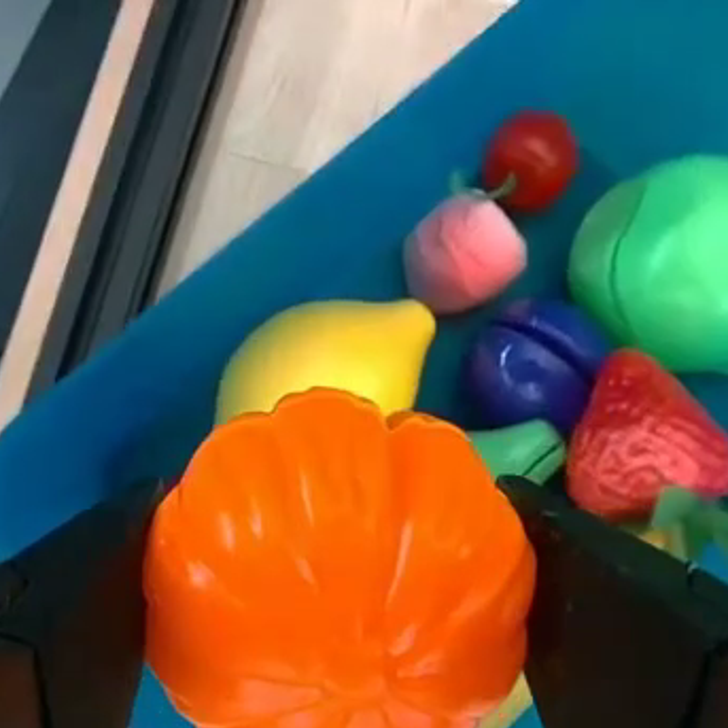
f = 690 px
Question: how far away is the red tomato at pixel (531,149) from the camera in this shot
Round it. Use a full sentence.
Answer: The depth of the red tomato at pixel (531,149) is 0.17 metres.

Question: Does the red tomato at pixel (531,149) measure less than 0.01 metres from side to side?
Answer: No.

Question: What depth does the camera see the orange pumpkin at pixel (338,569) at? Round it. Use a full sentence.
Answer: From the lens, the orange pumpkin at pixel (338,569) is about 0.07 metres away.

